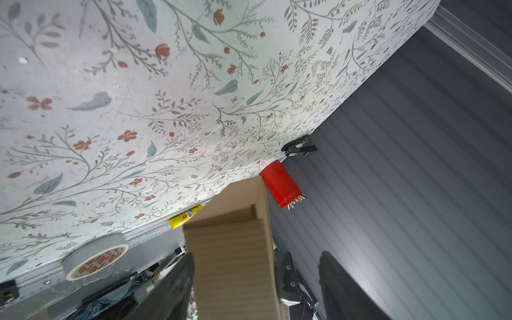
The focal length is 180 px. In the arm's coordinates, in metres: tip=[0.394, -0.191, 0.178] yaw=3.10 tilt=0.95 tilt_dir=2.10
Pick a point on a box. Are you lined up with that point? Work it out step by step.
Box: at (228, 232)
Where the gripper would land if lowered straight down: (132, 67)
Error right in the picture ≈ -0.005 m, ignoring height (the point only appears right of the landing spot because of the viewpoint)
Error up in the picture ≈ -0.012 m
Picture right, in the arm's axes = (cos(yaw), sin(yaw)) = (cos(3.10), sin(3.10)) = (-0.999, 0.042)
Picture up, in the arm's axes = (-sin(yaw), cos(yaw)) = (-0.042, -0.999)
Move = error right × picture right + error up × picture up = -0.005 × (-0.999, 0.042) + (-0.012) × (-0.042, -0.999) = (0.005, 0.012) m
Target = tip + move = (0.394, -0.191) + (0.005, 0.012) = (0.399, -0.179) m
Distance to move = √(0.005² + 0.012²) = 0.013 m
Lined up (within 0.02 m)? 0.013 < 0.02, so yes
